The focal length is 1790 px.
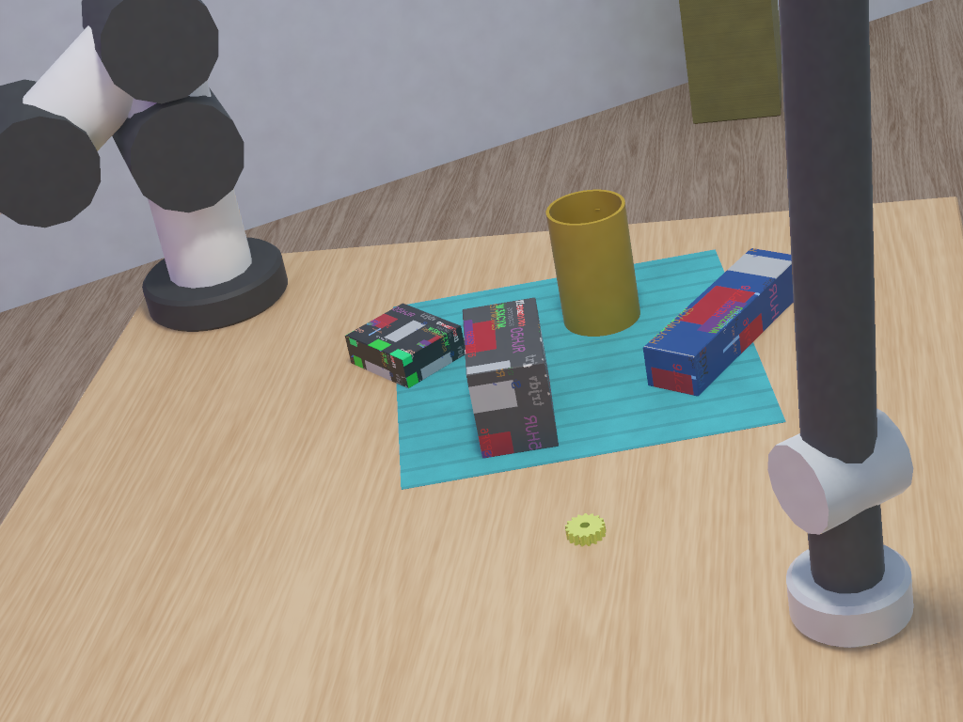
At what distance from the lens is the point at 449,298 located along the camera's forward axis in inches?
68.09

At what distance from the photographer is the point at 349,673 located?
1.261m

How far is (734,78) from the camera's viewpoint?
405.7 centimetres

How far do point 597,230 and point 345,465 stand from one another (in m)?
0.303

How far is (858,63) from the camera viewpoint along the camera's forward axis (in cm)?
99.4

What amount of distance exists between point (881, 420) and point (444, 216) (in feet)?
9.217

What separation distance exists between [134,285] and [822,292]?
297.4 cm

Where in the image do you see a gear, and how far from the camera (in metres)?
[585,529], 1.348 metres

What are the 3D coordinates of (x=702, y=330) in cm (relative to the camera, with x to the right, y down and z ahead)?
(18.8, -2.6, 151.6)

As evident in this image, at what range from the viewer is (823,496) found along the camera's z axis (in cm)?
113.1

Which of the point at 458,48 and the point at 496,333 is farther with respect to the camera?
the point at 458,48

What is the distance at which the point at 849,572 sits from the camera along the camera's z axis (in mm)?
1182

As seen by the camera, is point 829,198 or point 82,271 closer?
point 829,198

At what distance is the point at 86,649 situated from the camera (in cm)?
133.7

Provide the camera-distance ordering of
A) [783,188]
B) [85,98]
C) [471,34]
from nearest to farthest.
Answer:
1. [85,98]
2. [783,188]
3. [471,34]

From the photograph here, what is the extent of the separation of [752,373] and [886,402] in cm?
12.3

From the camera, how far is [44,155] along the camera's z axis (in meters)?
1.657

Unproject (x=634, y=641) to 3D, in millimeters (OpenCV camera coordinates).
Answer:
(106, 195, 1239)
